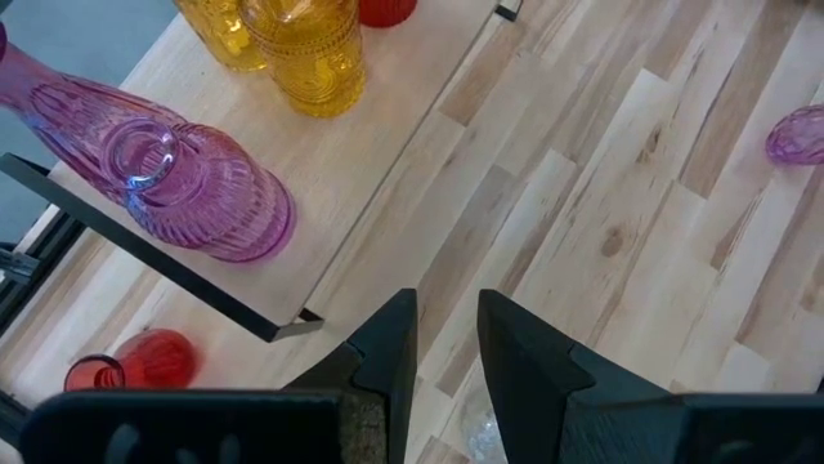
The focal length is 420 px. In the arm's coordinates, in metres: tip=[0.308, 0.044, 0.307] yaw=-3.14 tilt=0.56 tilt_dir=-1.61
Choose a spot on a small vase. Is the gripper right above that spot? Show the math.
Small vase: pixel (210, 204)
Where the gripper would land: (417, 321)
Error right in the image ≈ -0.101 m
Error up in the image ≈ 0.049 m
Image right, in the arm's axes = (cos(yaw), sin(yaw)) = (cos(-3.14), sin(-3.14)) = (-1.000, -0.002)
Image up, in the arm's axes = (-sin(yaw), cos(yaw)) = (0.002, -1.000)
Move = error right · image right + error up · image up = -0.101 · (-1.000, -0.002) + 0.049 · (0.002, -1.000) = (0.101, -0.049) m
New position = tip + move = (0.308, 0.044) + (0.101, -0.049) = (0.409, -0.005) m
Length of the move = √(0.101² + (-0.049)²) = 0.112 m
Lined up (within 0.02 m)? 0.112 ≥ 0.02, so no
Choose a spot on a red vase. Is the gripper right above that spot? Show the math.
Red vase: pixel (152, 365)
Where the gripper would land: (417, 321)
Error right in the image ≈ -0.222 m
Error up in the image ≈ -0.038 m
Image right, in the arm's axes = (cos(yaw), sin(yaw)) = (cos(-3.14), sin(-3.14)) = (-1.000, -0.002)
Image up, in the arm's axes = (-sin(yaw), cos(yaw)) = (0.002, -1.000)
Move = error right · image right + error up · image up = -0.222 · (-1.000, -0.002) + (-0.038) · (0.002, -1.000) = (0.222, 0.038) m
New position = tip + move = (0.308, 0.044) + (0.222, 0.038) = (0.530, 0.082) m
Length of the move = √(0.222² + 0.038²) = 0.225 m
Lined up (within 0.02 m)? 0.225 ≥ 0.02, so no
